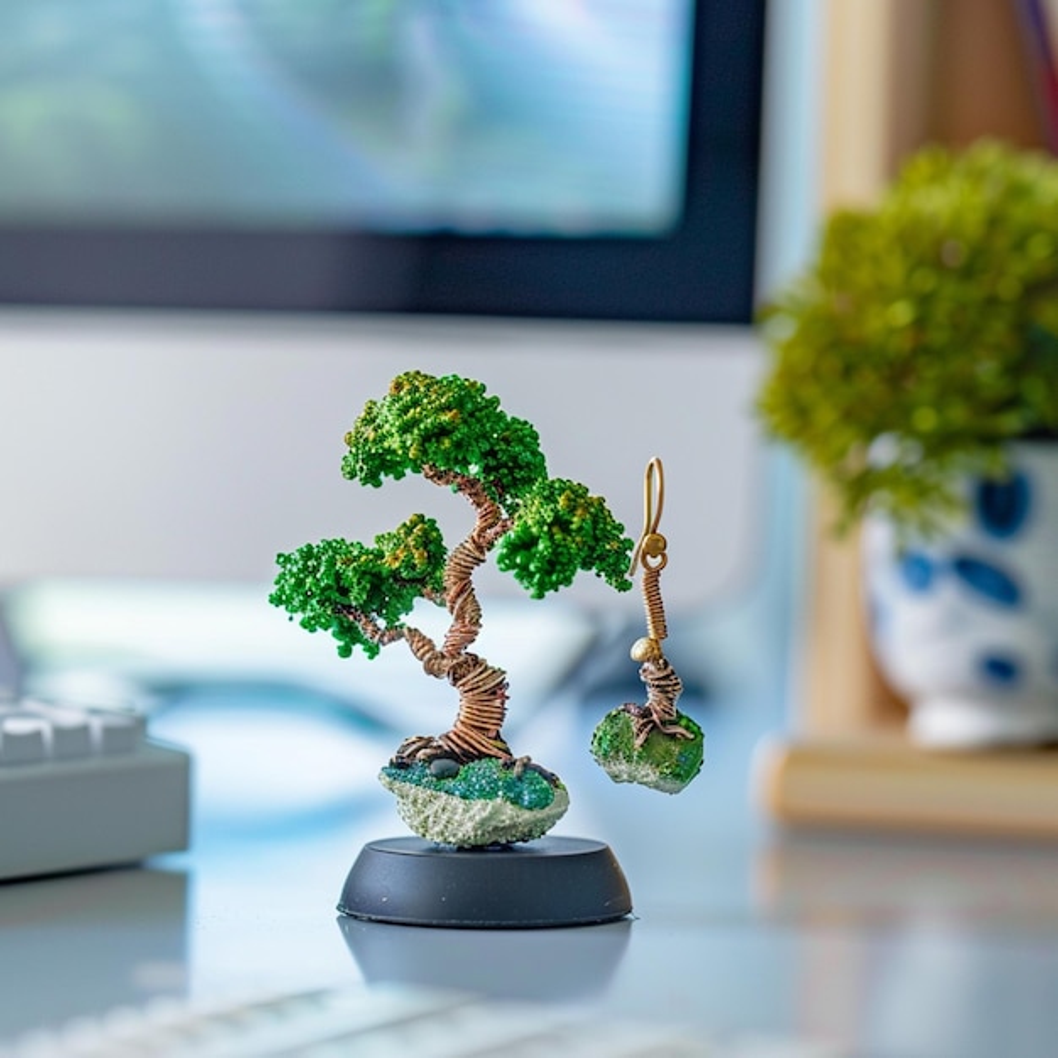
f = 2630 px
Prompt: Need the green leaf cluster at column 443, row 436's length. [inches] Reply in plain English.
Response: Tip to tip, the green leaf cluster at column 443, row 436 measures about 1.3 inches.

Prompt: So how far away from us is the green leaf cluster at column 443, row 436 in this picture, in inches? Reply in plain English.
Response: The camera sees the green leaf cluster at column 443, row 436 at a depth of 17.4 inches.

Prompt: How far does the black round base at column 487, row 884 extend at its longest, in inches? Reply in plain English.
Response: The actual length of the black round base at column 487, row 884 is close to 1.9 inches.

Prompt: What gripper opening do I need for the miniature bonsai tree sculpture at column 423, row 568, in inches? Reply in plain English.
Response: The miniature bonsai tree sculpture at column 423, row 568 is roughly 2.4 inches across.

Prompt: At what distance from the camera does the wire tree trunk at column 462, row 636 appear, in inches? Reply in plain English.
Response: Along the camera's viewing axis, the wire tree trunk at column 462, row 636 is 17.8 inches out.

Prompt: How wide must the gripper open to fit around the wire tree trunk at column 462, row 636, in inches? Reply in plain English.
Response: Measured across, the wire tree trunk at column 462, row 636 comes to 0.7 inches.

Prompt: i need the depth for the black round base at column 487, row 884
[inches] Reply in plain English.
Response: Looking through the camera, the black round base at column 487, row 884 is about 17.4 inches away.

